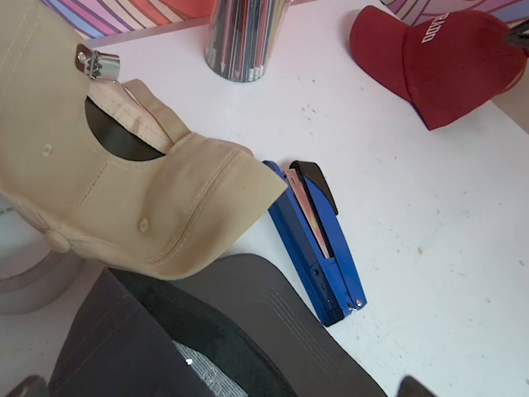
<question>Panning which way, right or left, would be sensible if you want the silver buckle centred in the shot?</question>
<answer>left</answer>
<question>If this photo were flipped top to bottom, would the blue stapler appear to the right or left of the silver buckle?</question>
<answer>right</answer>
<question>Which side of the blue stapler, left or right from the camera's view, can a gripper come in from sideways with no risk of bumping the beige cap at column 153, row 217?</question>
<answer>right</answer>
